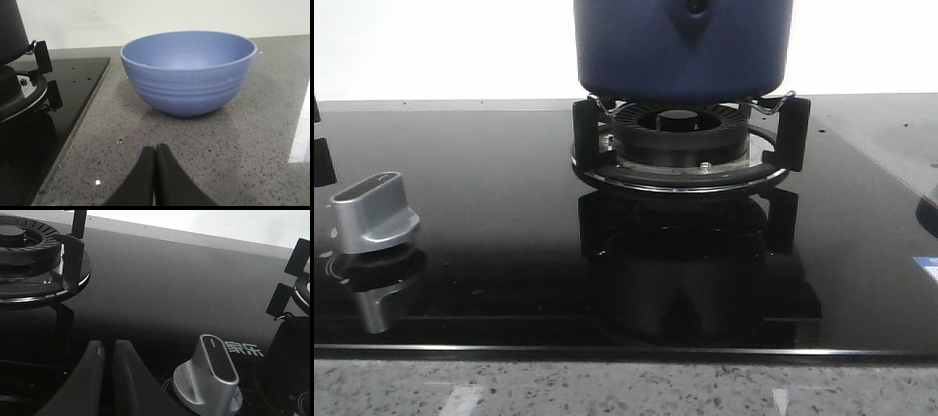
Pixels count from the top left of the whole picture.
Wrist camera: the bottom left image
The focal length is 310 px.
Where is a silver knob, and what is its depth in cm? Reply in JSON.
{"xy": [211, 378], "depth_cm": 16.9}
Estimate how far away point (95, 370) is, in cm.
8.9
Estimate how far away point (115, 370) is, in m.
0.10
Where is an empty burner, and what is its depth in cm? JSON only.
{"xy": [3, 246], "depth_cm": 30.6}
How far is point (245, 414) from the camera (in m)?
0.20
